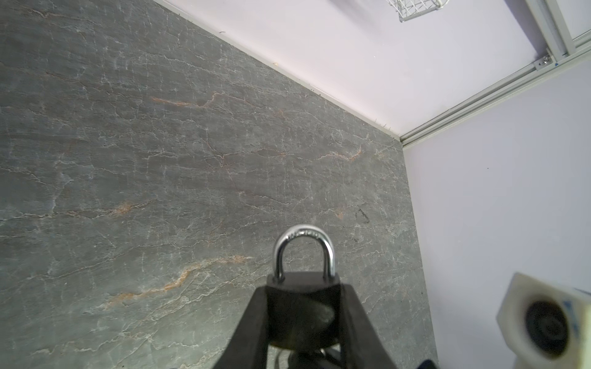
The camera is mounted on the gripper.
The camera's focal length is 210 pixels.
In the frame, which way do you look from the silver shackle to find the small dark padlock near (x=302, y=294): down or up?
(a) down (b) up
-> a
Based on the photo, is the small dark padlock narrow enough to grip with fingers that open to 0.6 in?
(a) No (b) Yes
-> a
